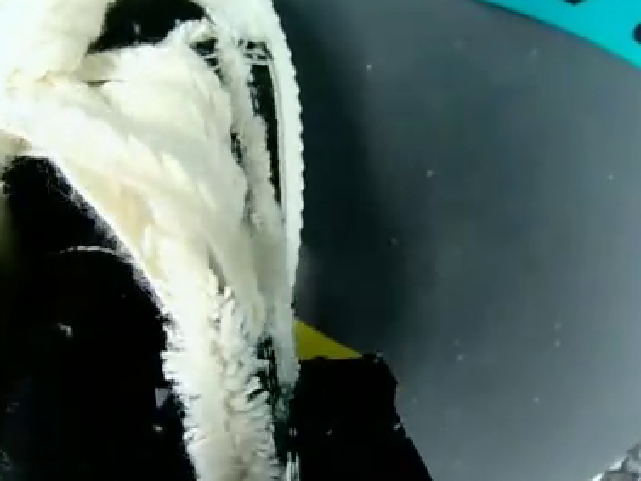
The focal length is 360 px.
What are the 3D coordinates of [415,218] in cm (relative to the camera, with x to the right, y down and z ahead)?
(3.5, -0.8, 13.1)

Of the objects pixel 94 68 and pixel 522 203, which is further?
pixel 522 203

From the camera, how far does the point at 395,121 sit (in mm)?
125

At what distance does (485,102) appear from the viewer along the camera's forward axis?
0.130 metres

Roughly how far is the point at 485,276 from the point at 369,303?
0.168 feet

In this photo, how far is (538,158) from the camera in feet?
0.453

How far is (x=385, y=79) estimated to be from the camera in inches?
4.79

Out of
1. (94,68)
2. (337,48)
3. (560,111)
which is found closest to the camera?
(94,68)

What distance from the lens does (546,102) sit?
0.136m

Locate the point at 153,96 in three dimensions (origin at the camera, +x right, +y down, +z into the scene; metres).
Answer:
(-0.031, -0.026, 0.058)

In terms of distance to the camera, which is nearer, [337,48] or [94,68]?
[94,68]

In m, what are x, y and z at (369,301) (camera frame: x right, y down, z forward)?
(0.018, 0.023, 0.132)

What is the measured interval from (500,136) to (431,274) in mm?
64

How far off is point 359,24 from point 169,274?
0.113 meters

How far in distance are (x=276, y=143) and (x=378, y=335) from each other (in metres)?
0.086

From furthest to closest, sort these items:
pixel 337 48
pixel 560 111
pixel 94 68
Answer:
pixel 560 111
pixel 337 48
pixel 94 68

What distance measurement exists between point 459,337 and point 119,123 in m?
0.142

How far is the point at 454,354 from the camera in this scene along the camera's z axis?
141 mm

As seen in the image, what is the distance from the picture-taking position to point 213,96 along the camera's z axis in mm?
66

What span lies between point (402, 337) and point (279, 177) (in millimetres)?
87

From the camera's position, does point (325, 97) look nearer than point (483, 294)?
Yes

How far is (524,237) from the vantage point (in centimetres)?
14.1

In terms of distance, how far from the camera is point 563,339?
154mm
